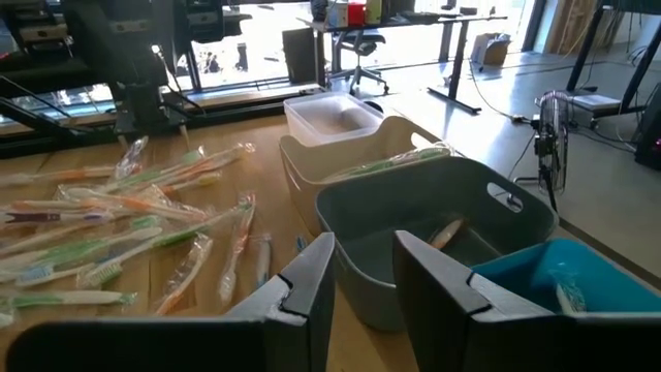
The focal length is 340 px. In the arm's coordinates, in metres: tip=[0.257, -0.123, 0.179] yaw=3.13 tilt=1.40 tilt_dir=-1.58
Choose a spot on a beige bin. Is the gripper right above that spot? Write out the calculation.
Beige bin: at (313, 163)
Spot straight below the gripper: below the image
Offset right in the image ~ -0.048 m
Offset up in the image ~ 0.350 m
Image right, in the arm's axes = (cos(yaw), sin(yaw)) = (cos(3.13), sin(3.13)) = (-1.000, 0.012)
Image up, in the arm's axes = (-sin(yaw), cos(yaw)) = (-0.012, -1.000)
Move = offset right * image right + offset up * image up = -0.048 * (-1.000, 0.012) + 0.350 * (-0.012, -1.000) = (0.044, -0.351) m
New position = tip + move = (0.257, -0.123) + (0.044, -0.351) = (0.301, -0.474) m
Length of the move = sqrt(0.044**2 + (-0.351)**2) = 0.354 m
Lined up (within 0.02 m)? 0.354 >= 0.02, so no
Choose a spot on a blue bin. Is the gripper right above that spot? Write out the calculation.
Blue bin: at (524, 272)
Spot straight below the gripper: below the image
Offset right in the image ~ 0.154 m
Offset up in the image ~ 0.135 m
Image right, in the arm's axes = (cos(yaw), sin(yaw)) = (cos(3.13), sin(3.13)) = (-1.000, 0.012)
Image up, in the arm's axes = (-sin(yaw), cos(yaw)) = (-0.012, -1.000)
Move = offset right * image right + offset up * image up = 0.154 * (-1.000, 0.012) + 0.135 * (-0.012, -1.000) = (-0.156, -0.133) m
New position = tip + move = (0.257, -0.123) + (-0.156, -0.133) = (0.101, -0.256) m
Length of the move = sqrt((-0.156)**2 + (-0.133)**2) = 0.205 m
Lined up (within 0.02 m)? 0.205 >= 0.02, so no
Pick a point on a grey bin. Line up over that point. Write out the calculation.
Grey bin: at (416, 196)
Spot straight below the gripper: below the image
Offset right in the image ~ 0.081 m
Offset up in the image ~ 0.253 m
Image right, in the arm's axes = (cos(yaw), sin(yaw)) = (cos(3.13), sin(3.13)) = (-1.000, 0.012)
Image up, in the arm's axes = (-sin(yaw), cos(yaw)) = (-0.012, -1.000)
Move = offset right * image right + offset up * image up = 0.081 * (-1.000, 0.012) + 0.253 * (-0.012, -1.000) = (-0.084, -0.252) m
New position = tip + move = (0.257, -0.123) + (-0.084, -0.252) = (0.173, -0.375) m
Length of the move = sqrt((-0.084)**2 + (-0.252)**2) = 0.266 m
Lined up to begin with (within 0.02 m)? 0.266 >= 0.02, so no
